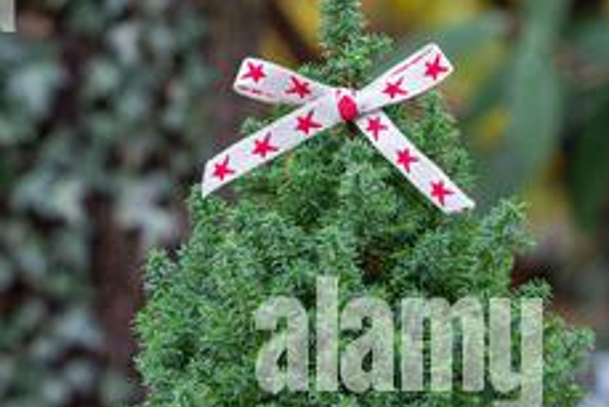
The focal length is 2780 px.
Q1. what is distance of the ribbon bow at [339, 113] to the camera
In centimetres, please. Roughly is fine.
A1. Roughly 104 cm from the viewpoint.

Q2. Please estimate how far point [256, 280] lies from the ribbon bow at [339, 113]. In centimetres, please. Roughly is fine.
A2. I'd say 7 cm.

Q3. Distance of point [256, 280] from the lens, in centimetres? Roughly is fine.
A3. Close to 102 cm.

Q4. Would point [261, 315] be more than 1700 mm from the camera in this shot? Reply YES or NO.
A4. NO

